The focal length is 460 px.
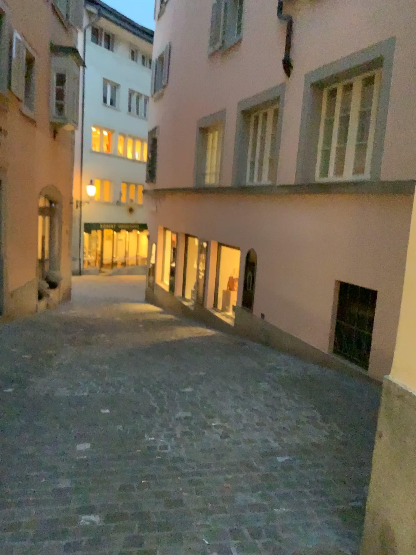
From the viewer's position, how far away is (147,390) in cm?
456

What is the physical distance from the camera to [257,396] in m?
4.39

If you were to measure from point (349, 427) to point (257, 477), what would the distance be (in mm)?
1201

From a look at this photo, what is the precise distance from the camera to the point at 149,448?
10.5 ft

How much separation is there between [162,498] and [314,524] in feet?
2.68

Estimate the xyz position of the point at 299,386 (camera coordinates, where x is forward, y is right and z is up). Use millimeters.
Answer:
(4781, 949, -1183)

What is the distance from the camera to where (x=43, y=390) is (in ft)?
14.7

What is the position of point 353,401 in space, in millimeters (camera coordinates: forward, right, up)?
(4336, 1368, -1215)

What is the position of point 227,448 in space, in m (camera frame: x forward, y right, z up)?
(3.21, 0.14, -1.23)

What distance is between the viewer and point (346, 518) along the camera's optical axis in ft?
7.83

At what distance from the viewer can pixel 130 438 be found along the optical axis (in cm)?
337

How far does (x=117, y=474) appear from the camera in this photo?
9.22 feet

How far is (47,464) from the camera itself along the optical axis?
115 inches

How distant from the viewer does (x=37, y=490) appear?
2.61 meters
